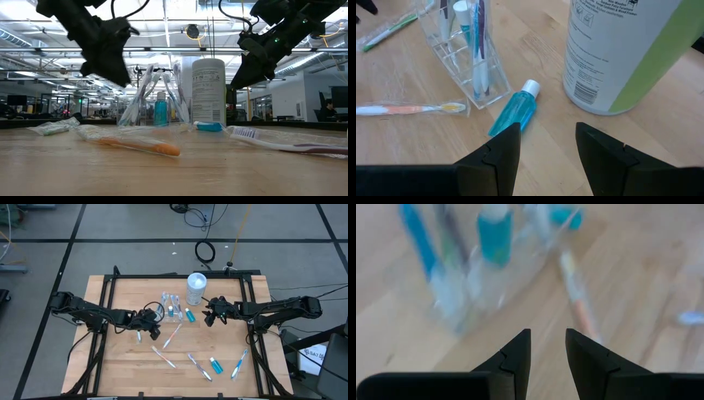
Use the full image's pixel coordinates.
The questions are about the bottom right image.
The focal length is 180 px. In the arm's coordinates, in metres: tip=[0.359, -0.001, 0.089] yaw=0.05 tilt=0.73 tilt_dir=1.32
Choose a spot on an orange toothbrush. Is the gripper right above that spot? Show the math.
Orange toothbrush: pixel (577, 296)
Going straight down, the gripper lands at: (520, 348)
Offset right in the image ~ 0.071 m
Offset up in the image ~ 0.065 m
Image right, in the arm's axes = (cos(yaw), sin(yaw)) = (cos(0.05), sin(0.05)) = (0.999, 0.050)
Image up, in the arm's axes = (-sin(yaw), cos(yaw)) = (-0.050, 0.999)
Move = offset right * image right + offset up * image up = 0.071 * (0.999, 0.050) + 0.065 * (-0.050, 0.999) = (0.068, 0.068) m
Target = tip + move = (0.359, -0.001) + (0.068, 0.068) = (0.427, 0.067) m
Distance to move = sqrt(0.068**2 + 0.068**2) = 0.096 m
Lined up (within 0.02 m)? 0.096 >= 0.02, so no
